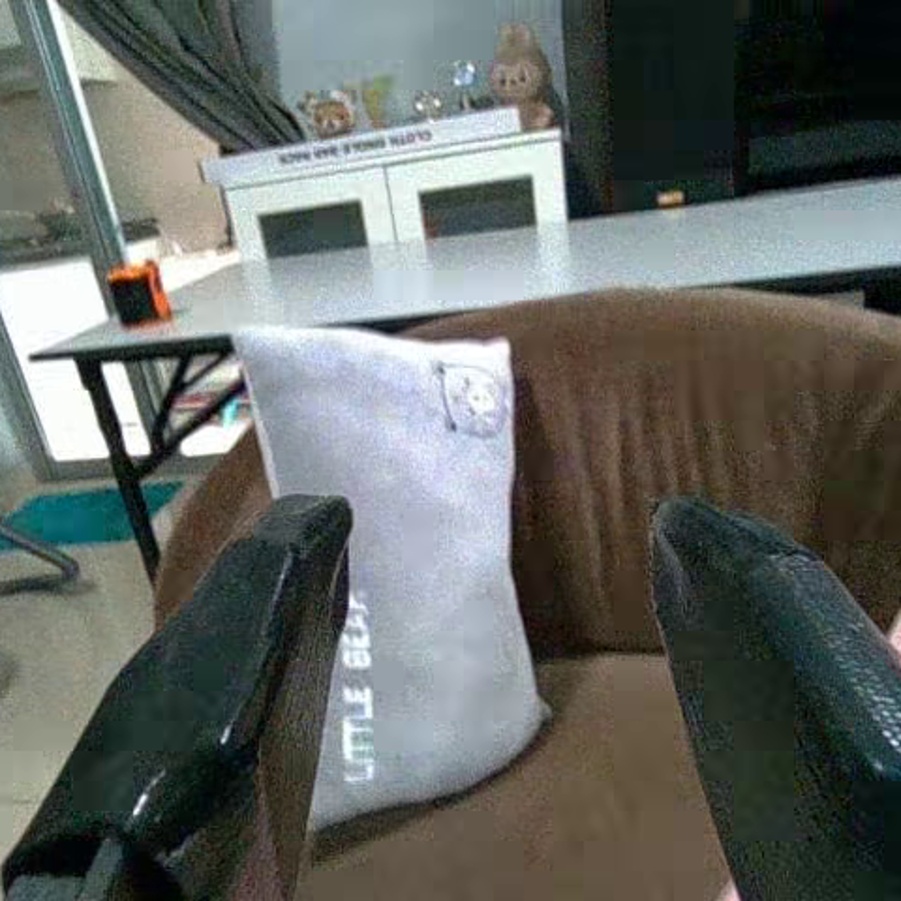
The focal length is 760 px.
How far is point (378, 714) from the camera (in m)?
0.606
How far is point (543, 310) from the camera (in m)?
0.837
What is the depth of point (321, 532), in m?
0.084
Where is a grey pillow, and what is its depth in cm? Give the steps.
Location: (397, 545)
Edge pixels: (370, 334), (445, 795)
Span in pixels = sqrt((445 - 370)^2 + (795 - 334)^2) = 467 px
Actual span ≈ 39.0 cm
Depth = focal length * actual span / span in pixels = 760 * 39.0 / 467 = 63.5 cm
